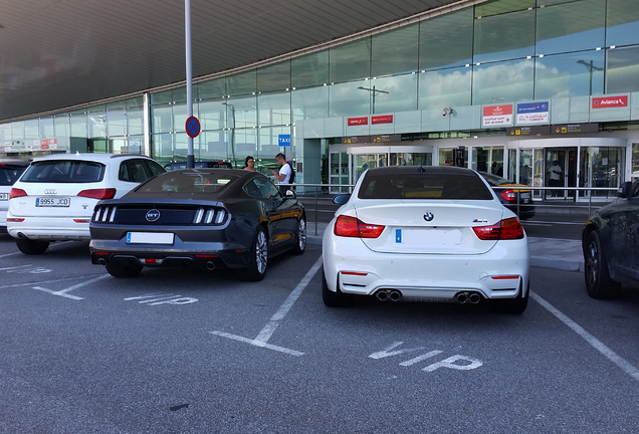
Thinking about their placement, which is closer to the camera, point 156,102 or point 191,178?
point 191,178

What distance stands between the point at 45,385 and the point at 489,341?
3262mm

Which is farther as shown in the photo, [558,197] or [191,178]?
[558,197]

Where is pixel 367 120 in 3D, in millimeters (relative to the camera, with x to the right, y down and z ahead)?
(2359, -4793, 26250)

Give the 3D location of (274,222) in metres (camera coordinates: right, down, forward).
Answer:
(-0.62, 0.08, 7.40)

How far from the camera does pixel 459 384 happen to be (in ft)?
11.1

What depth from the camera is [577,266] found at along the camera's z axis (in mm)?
7672

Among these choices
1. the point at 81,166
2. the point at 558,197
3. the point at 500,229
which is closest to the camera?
the point at 500,229

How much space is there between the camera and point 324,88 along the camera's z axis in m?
28.4

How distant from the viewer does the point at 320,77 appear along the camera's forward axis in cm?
2841

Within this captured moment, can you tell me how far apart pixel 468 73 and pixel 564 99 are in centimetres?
437

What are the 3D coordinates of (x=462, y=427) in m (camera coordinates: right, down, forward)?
(0.75, 1.11, 2.79)

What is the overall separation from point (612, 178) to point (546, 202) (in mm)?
13273

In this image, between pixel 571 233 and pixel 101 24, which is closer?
pixel 571 233

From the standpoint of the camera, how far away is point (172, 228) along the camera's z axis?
5852 mm

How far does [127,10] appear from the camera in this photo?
66.3 ft

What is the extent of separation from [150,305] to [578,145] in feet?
64.5

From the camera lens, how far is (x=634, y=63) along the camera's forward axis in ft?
65.8

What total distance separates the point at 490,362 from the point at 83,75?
111 ft

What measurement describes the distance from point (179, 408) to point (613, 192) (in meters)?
6.66

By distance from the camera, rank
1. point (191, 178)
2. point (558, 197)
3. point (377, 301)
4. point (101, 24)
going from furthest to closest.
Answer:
point (101, 24)
point (558, 197)
point (191, 178)
point (377, 301)

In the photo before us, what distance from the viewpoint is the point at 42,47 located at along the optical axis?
25531mm

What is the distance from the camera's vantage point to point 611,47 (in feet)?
67.2
